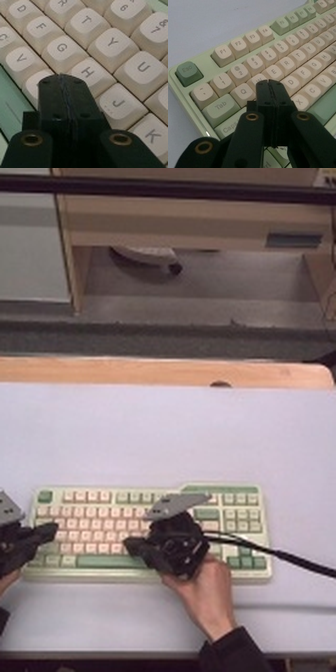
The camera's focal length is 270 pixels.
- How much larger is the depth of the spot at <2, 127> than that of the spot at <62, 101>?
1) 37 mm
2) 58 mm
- 1
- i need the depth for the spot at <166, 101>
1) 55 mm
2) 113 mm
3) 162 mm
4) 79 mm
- 2
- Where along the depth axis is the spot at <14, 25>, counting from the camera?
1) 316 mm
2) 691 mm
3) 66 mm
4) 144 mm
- 4
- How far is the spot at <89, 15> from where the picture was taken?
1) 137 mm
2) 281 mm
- 1
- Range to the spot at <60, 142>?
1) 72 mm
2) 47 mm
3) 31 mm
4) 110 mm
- 1
